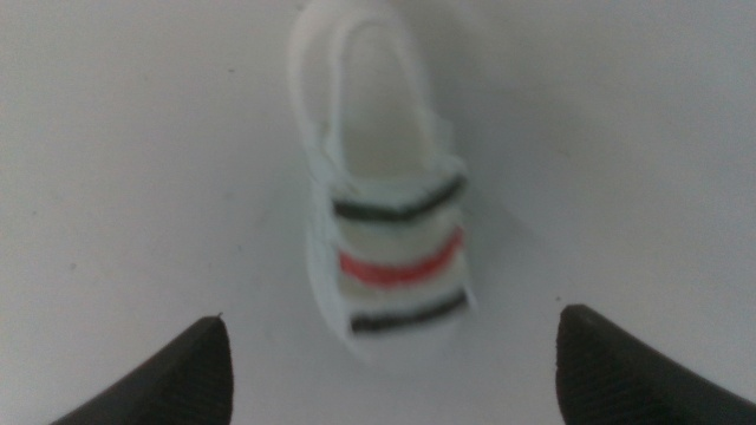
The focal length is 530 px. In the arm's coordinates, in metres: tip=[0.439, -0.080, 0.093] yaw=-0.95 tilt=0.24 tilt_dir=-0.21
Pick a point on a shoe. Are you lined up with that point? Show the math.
Shoe: pixel (384, 201)
Spot straight below the gripper: (362, 264)
Error right in the picture: about 0.008 m
Error up in the picture: about 0.020 m
Picture right, in the arm's axes = (cos(yaw), sin(yaw)) = (cos(-0.95), sin(-0.95)) = (0.582, -0.813)
Picture up, in the arm's axes = (-sin(yaw), cos(yaw)) = (0.813, 0.582)
Move = error right * picture right + error up * picture up = 0.008 * (0.582, -0.813) + 0.020 * (0.813, 0.582) = (0.021, 0.005) m
New position = tip + move = (0.439, -0.080) + (0.021, 0.005) = (0.460, -0.075) m
Distance to move = sqrt(0.021^2 + 0.005^2) = 0.022 m
Lined up (within 0.02 m)? 0.022 >= 0.02, so no
